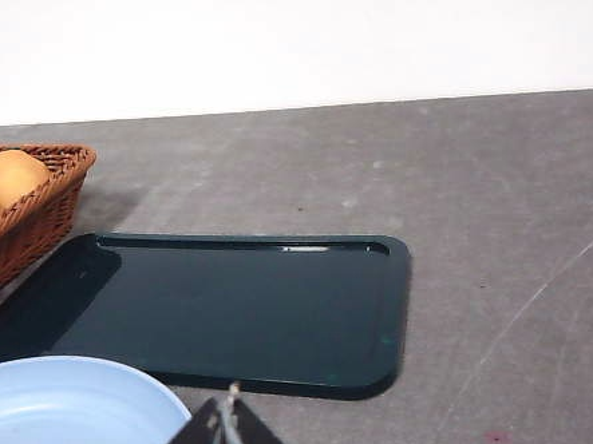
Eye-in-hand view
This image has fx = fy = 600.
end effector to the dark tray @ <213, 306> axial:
9.9 in
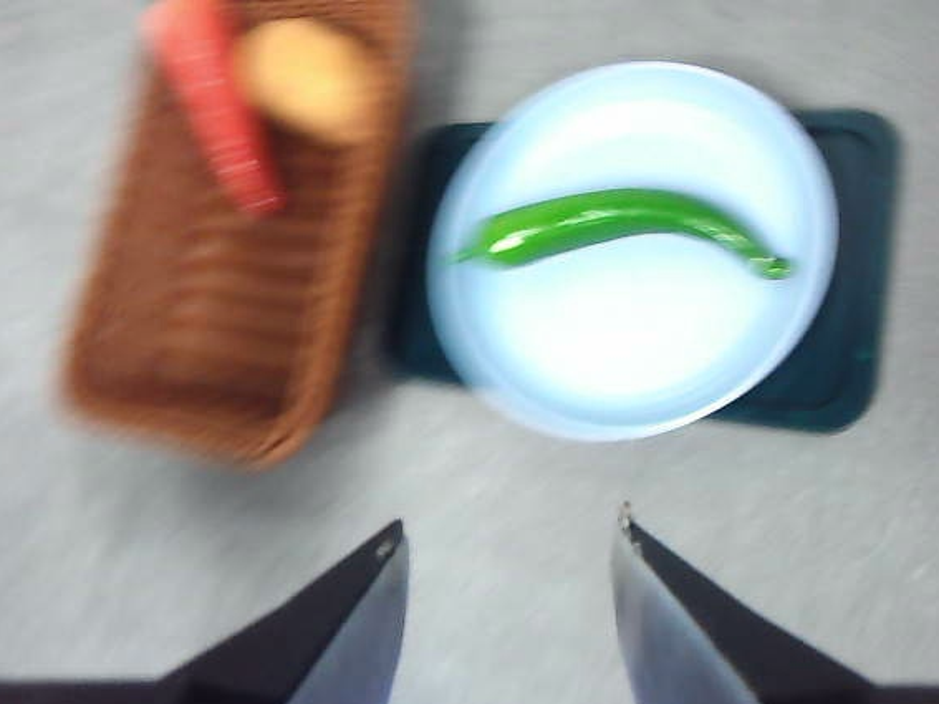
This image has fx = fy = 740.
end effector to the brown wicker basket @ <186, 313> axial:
14.8 in
